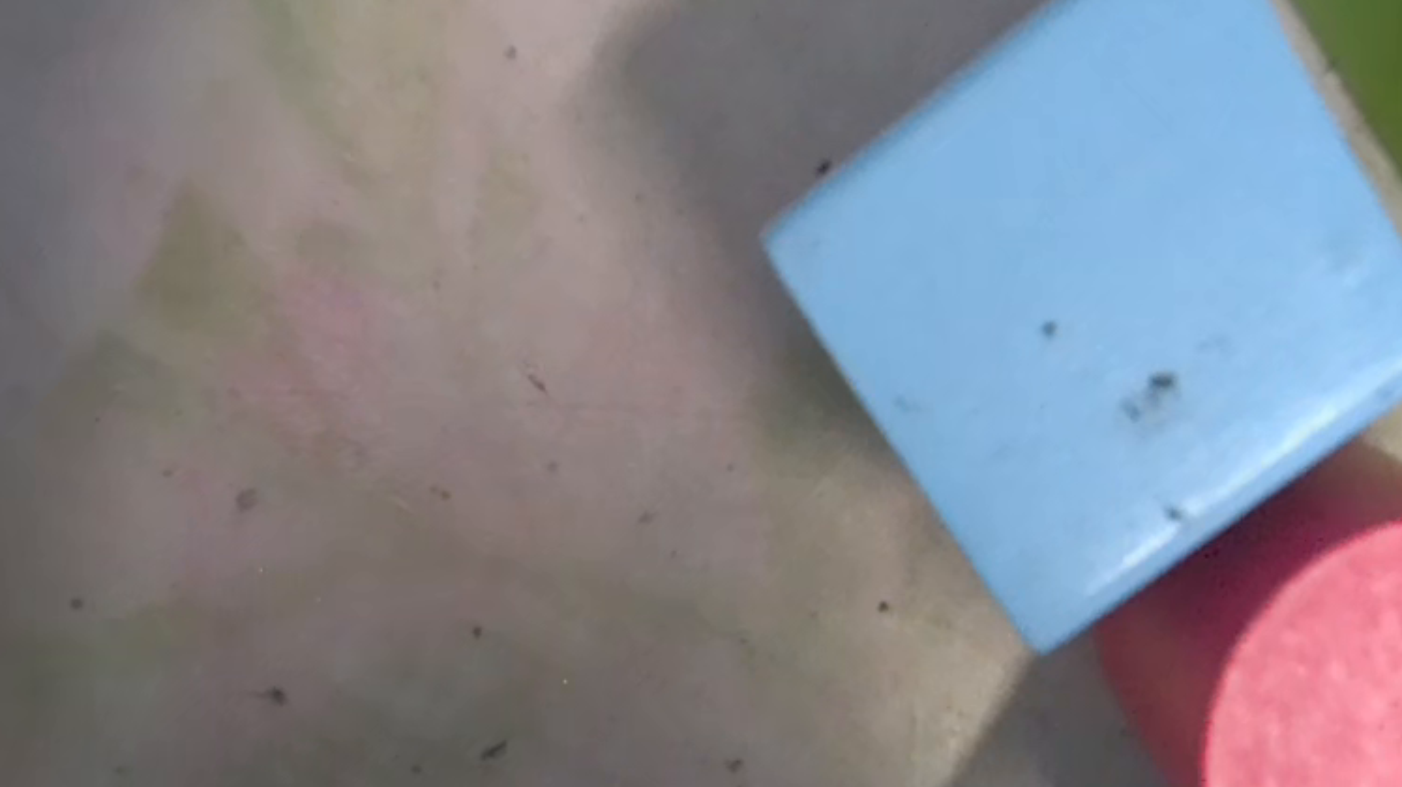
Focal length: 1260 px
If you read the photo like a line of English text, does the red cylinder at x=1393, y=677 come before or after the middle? after
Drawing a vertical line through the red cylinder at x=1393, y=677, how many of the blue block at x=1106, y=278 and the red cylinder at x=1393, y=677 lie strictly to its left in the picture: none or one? one
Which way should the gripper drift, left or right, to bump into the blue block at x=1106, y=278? right
